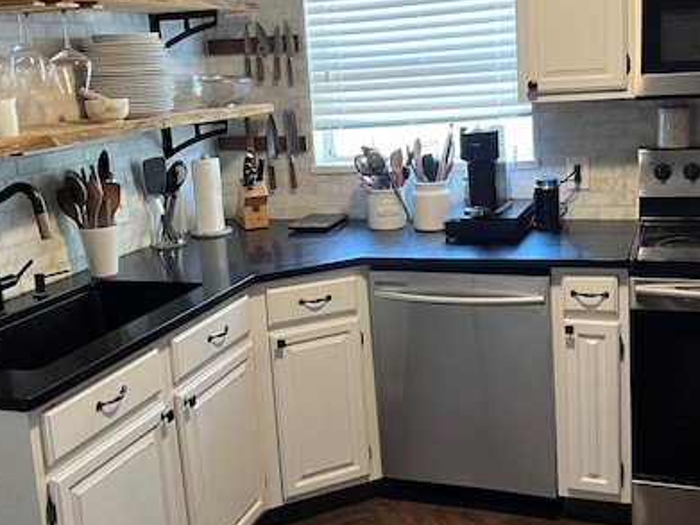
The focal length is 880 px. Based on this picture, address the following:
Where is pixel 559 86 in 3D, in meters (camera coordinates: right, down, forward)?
(0.72, -0.60, 2.96)

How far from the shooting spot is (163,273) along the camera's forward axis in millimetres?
2909

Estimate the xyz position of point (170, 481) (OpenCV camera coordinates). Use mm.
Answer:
(-488, 594, 2451)

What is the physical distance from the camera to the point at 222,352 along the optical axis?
8.83 feet

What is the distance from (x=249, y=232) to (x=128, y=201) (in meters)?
0.51

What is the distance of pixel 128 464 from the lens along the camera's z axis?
7.41 feet

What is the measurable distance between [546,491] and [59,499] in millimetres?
1603

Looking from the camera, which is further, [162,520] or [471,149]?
[471,149]

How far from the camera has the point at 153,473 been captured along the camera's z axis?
237cm

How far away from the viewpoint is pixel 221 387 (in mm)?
2681

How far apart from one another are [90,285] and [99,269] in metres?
0.07

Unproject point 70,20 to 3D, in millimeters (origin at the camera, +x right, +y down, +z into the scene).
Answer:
(-933, -808, 2923)

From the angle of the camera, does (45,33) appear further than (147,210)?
No

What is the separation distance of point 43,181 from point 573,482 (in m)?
1.97

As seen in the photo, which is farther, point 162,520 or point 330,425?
point 330,425

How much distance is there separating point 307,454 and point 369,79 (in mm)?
1505

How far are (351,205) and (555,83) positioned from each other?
105 cm

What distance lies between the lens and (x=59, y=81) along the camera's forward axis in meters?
2.59

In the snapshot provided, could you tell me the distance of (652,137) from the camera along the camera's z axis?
3161mm

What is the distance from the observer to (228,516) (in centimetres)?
276

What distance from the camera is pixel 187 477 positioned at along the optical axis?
253 centimetres
